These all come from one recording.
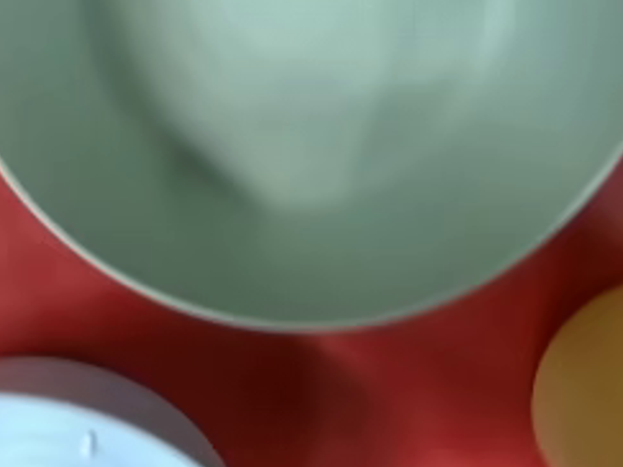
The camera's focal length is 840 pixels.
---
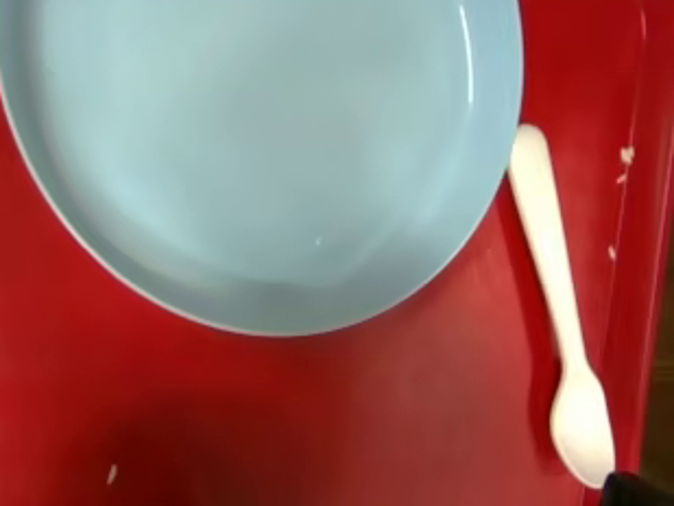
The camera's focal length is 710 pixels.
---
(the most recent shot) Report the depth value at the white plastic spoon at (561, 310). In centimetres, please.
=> Around 31 cm
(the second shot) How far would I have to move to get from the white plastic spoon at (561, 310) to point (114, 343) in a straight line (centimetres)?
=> Around 18 cm
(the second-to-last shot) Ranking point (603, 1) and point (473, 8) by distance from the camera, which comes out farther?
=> Point (473, 8)
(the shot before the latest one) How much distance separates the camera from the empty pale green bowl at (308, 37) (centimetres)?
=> Around 18 cm
